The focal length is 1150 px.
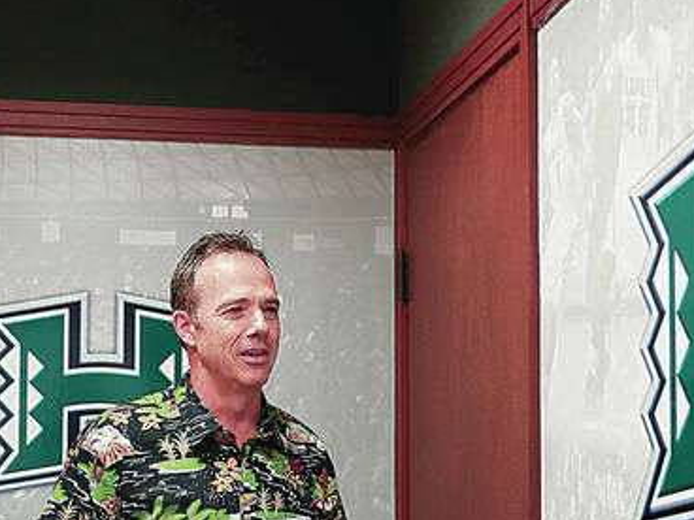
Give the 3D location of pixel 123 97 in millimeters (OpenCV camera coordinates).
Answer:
(-576, -418, 3012)

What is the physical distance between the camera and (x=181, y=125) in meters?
3.01

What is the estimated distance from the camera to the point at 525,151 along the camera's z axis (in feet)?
6.71

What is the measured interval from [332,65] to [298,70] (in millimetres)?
93

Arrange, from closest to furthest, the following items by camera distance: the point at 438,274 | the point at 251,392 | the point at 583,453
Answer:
the point at 583,453
the point at 251,392
the point at 438,274

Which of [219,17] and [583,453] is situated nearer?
[583,453]

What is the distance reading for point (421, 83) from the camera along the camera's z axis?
287 cm

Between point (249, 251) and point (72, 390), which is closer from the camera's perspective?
point (249, 251)

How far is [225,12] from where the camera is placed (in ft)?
10.2

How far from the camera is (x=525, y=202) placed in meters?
2.04

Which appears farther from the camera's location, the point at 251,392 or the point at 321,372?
the point at 321,372

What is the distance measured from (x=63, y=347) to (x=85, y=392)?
13cm

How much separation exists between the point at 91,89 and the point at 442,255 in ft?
3.39

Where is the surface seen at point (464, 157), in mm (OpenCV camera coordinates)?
(252, -218, 2472)

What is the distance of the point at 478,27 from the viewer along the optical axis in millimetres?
2385

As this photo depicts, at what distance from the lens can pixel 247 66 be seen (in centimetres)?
308

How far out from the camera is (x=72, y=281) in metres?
2.91

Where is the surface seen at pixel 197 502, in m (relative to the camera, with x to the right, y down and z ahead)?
(-0.26, 0.42, 1.99)

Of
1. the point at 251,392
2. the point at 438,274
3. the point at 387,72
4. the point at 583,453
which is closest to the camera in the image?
the point at 583,453

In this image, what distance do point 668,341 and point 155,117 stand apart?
1832 millimetres

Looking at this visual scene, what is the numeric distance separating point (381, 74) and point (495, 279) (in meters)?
1.07

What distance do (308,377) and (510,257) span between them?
3.25ft

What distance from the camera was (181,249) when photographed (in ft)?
9.76
